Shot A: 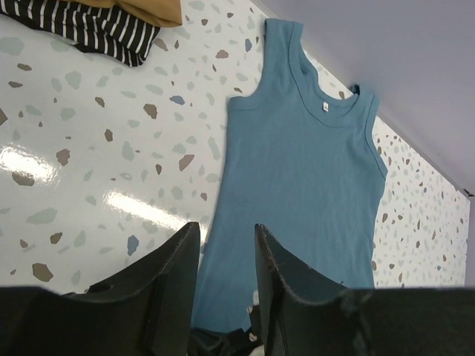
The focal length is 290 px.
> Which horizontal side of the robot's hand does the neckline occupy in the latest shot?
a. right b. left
a
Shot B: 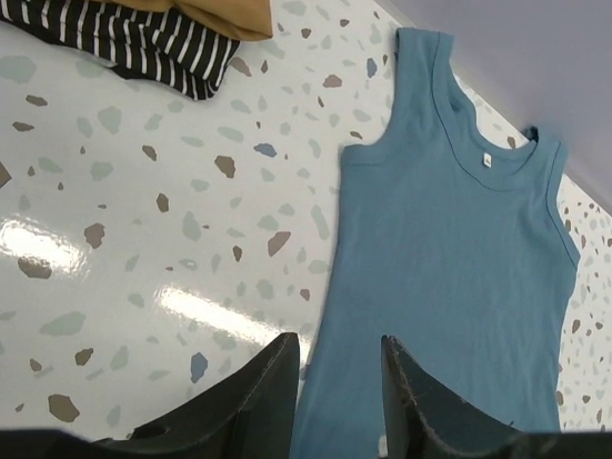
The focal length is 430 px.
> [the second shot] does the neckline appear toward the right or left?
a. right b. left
a
